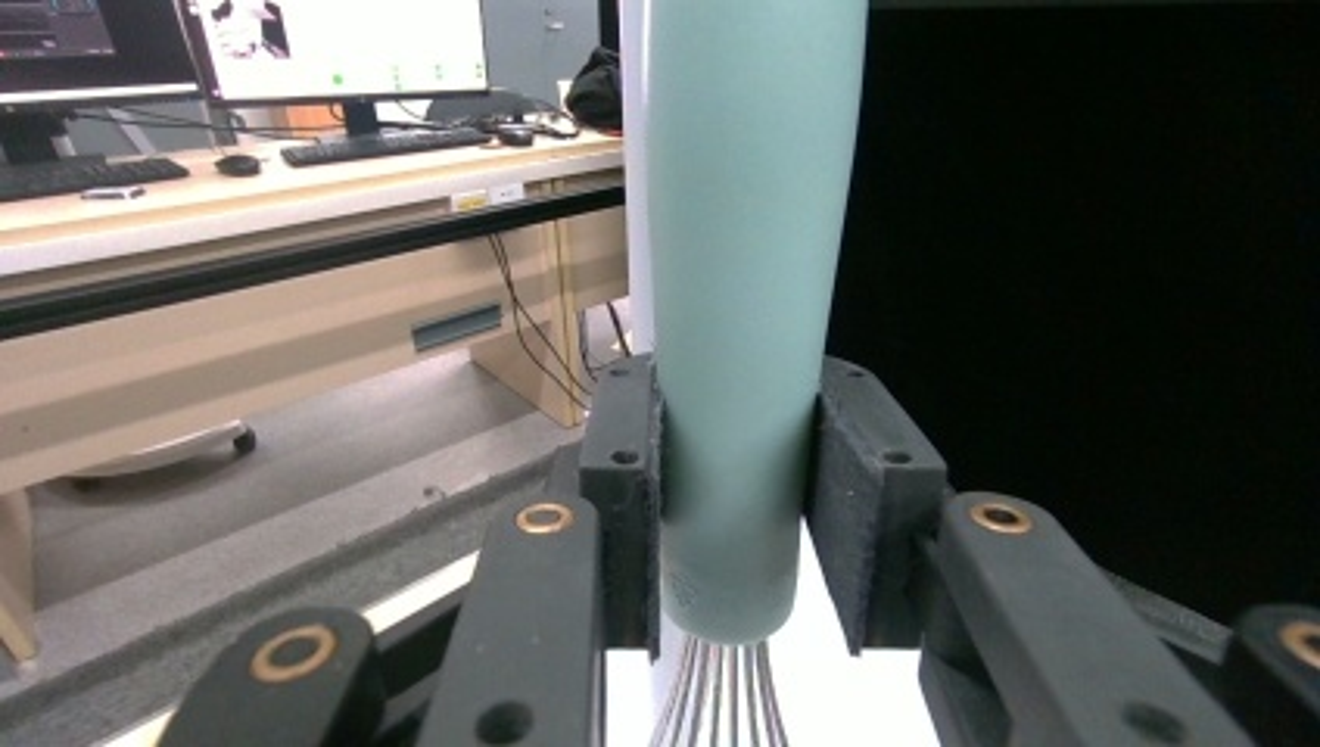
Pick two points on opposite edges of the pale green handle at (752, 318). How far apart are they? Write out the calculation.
Real size ≈ 2.3 cm
Edges: (655, 314), (826, 322)
Apparent size = √((826 - 655)² + (322 - 314)²) = 171 px
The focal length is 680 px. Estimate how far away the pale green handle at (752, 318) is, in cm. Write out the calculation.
Distance from the camera = focal length · real size / apparent size = 680 · 2.3 / 171 = 9.1 cm
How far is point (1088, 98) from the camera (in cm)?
71.9
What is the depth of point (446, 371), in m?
2.122
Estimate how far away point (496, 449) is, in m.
1.760
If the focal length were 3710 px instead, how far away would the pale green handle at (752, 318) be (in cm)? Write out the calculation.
Distance from the camera = focal length · real size / apparent size = 3710 · 2.3 / 171 = 49.9 cm
